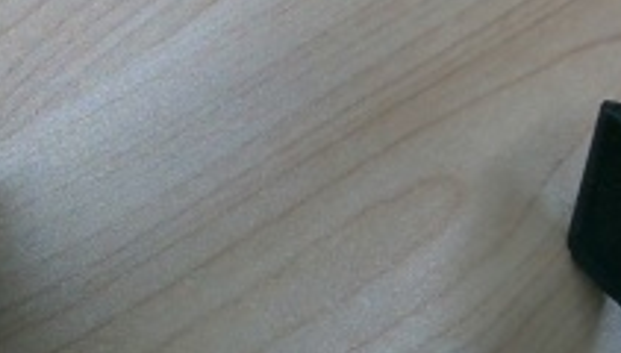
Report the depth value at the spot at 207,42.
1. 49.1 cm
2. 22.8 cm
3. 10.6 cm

3. 10.6 cm

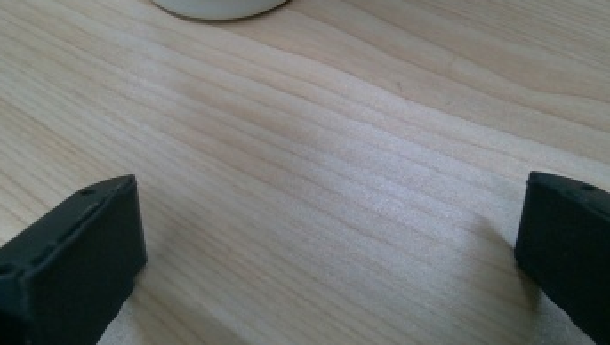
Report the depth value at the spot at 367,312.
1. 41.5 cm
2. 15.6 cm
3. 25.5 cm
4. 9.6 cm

4. 9.6 cm

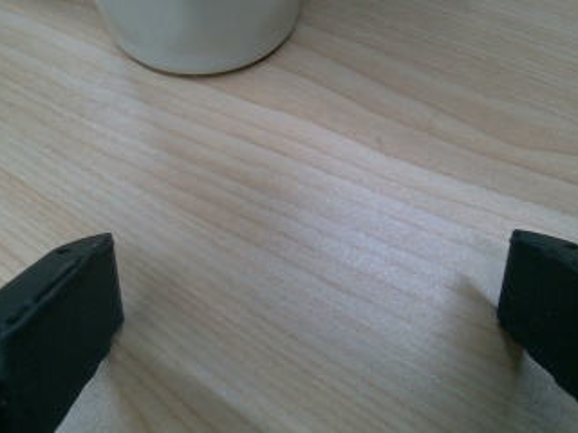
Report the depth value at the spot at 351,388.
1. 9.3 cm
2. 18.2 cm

1. 9.3 cm

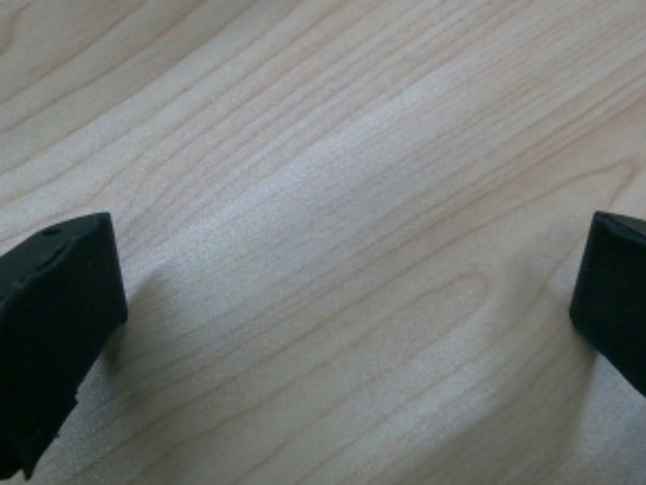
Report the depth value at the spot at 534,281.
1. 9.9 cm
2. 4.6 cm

1. 9.9 cm

